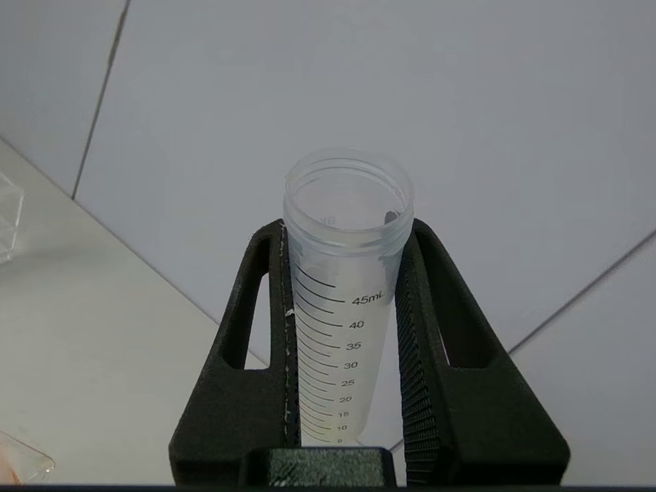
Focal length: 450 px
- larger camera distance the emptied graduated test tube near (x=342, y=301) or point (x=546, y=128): Point (x=546, y=128).
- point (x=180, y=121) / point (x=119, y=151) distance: 8.1 centimetres.
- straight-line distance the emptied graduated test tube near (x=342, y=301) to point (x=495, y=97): 19.3 centimetres.
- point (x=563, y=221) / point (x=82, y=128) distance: 41.5 centimetres.
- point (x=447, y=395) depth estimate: 10.2 centimetres.
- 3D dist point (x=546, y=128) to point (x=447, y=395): 22.7 centimetres.
